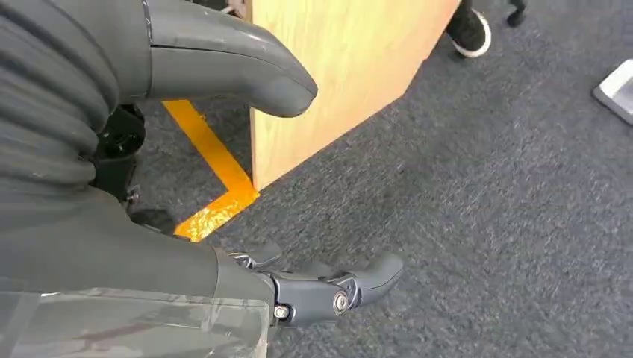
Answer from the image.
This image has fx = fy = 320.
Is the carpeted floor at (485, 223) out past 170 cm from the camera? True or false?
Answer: False.
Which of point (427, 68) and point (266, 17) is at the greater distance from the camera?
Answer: Point (427, 68).
